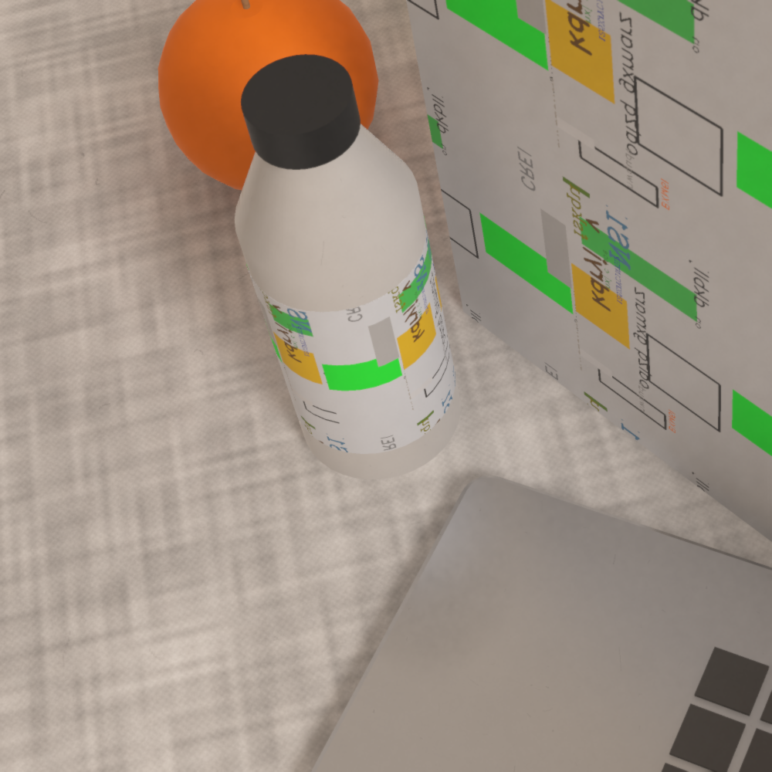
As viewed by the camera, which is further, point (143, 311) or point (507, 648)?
point (143, 311)

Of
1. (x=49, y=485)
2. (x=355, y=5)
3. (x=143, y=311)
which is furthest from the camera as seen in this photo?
(x=355, y=5)

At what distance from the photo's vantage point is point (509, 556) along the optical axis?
51.3cm

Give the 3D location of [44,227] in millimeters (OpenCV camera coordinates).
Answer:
(-128, -59, 641)

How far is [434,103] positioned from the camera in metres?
0.502

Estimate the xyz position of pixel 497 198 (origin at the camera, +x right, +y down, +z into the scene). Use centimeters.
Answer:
(3.3, -5.6, 51.0)

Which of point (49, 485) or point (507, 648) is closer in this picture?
point (507, 648)

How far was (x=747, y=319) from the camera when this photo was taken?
44.3 cm

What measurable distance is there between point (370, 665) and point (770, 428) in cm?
13.3

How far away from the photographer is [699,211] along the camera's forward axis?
0.428 m

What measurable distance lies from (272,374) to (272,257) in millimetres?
115

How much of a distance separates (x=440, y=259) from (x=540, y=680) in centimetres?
17.4

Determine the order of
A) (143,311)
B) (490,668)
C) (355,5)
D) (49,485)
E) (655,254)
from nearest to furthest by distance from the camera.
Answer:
(655,254)
(490,668)
(49,485)
(143,311)
(355,5)

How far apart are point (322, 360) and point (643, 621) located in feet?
0.393

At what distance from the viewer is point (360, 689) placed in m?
0.494

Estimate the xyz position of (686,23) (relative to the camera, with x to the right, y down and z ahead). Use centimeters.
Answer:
(6.7, -8.1, 38.1)

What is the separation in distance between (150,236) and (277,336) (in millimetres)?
140

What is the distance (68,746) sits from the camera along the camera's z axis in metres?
0.511

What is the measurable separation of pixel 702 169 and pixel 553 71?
0.164 feet

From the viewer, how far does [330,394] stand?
0.516 m

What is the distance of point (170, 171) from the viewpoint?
0.648 metres

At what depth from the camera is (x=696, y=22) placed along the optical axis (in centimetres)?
37.8
